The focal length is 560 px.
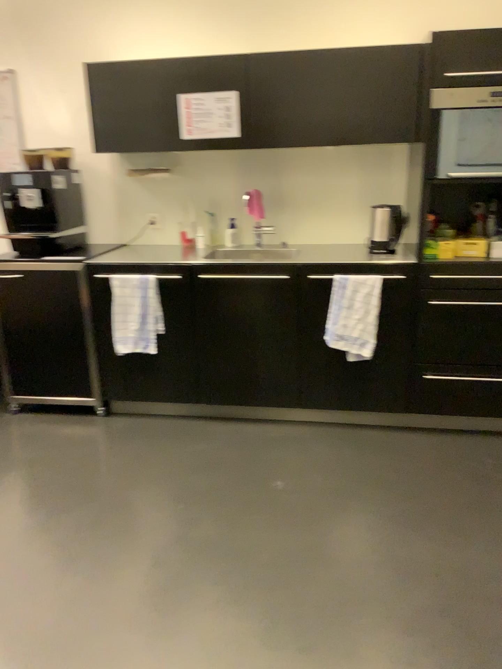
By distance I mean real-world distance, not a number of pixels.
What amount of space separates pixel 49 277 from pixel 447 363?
6.87 feet

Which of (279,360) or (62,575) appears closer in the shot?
(62,575)

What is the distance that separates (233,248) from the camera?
10.6 feet

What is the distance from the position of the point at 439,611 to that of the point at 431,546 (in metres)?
0.31

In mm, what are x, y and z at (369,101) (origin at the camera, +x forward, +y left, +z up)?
(2703, -576, 1094)

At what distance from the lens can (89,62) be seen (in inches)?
115

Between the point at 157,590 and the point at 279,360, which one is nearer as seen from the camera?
the point at 157,590

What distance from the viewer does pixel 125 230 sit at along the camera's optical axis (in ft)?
11.2

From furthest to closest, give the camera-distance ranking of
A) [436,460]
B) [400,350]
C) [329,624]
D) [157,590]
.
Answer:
[400,350] > [436,460] > [157,590] > [329,624]

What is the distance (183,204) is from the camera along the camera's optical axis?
332cm

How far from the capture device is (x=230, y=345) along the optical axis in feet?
9.56

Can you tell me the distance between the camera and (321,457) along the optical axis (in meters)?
2.68

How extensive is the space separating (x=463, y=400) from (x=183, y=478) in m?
1.46

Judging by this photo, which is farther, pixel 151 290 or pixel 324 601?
pixel 151 290

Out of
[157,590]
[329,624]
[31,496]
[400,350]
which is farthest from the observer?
[400,350]

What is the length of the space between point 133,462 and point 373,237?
64.5 inches

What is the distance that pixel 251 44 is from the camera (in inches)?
119

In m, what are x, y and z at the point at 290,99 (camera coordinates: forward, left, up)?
(2.75, -0.20, 1.13)

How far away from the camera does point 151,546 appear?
2.07 meters

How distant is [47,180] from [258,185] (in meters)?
1.23

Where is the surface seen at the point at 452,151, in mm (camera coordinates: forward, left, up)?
(2486, -904, 784)

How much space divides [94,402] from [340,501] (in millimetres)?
1521

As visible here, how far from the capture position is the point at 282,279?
2.74 metres
